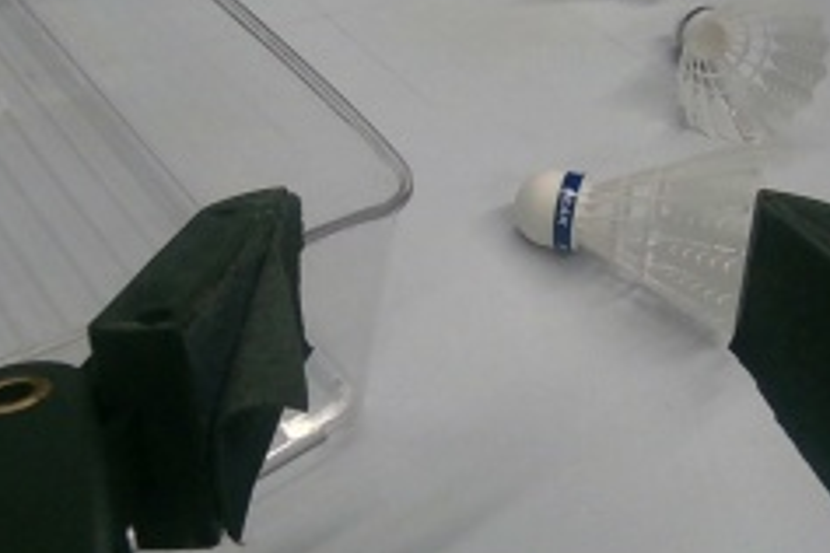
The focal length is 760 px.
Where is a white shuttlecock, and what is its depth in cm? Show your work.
Position in the image: (754, 47)
Edge pixels: (681, 73), (824, 73)
Span in pixels = 824 − 681 = 143 px
True span ≈ 6.1 cm
Depth = focal length × true span ÷ span in pixels = 760 × 6.1 ÷ 143 = 32.4 cm
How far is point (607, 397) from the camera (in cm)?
22.4
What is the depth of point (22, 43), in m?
0.272
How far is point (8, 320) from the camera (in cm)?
19.5
